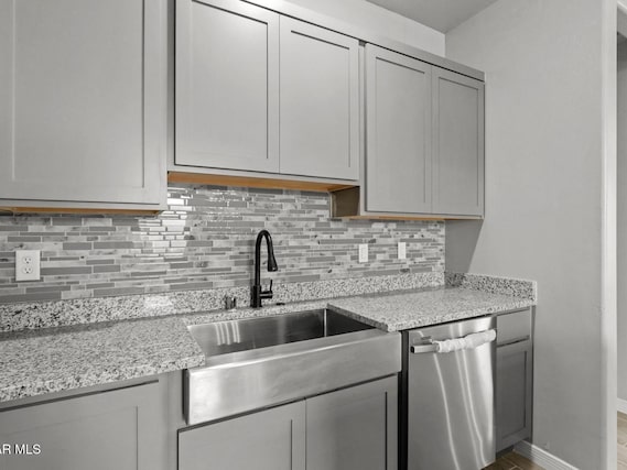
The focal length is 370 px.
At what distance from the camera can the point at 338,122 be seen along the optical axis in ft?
5.89

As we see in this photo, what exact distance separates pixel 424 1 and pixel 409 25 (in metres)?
0.21

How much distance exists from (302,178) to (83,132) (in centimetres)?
87

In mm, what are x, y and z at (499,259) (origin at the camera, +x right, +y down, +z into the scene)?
(1144, 148, 2234)

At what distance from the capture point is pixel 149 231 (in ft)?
5.48

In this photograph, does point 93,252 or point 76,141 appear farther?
point 93,252

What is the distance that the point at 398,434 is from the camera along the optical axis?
5.03 feet

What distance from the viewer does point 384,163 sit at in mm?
1928

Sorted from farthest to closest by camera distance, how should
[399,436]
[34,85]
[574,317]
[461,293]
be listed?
[461,293], [574,317], [399,436], [34,85]

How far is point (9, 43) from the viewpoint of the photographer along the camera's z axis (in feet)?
3.90

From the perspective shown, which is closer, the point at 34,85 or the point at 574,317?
the point at 34,85

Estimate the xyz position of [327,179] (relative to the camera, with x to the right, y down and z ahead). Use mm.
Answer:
(70, -268, 1776)

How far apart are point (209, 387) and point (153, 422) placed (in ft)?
0.59

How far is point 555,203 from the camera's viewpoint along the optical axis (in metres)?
1.94

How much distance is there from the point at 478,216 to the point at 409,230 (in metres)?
0.44

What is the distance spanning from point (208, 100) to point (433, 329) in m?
1.36

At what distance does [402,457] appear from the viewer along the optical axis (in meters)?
1.55

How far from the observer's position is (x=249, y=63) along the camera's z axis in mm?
1568

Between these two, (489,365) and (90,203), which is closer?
(90,203)

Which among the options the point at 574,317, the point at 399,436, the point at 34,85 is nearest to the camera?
the point at 34,85

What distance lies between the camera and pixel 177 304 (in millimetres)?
1703

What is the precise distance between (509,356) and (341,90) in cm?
164

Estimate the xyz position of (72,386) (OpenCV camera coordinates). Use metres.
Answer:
(-0.62, 0.39, 0.95)
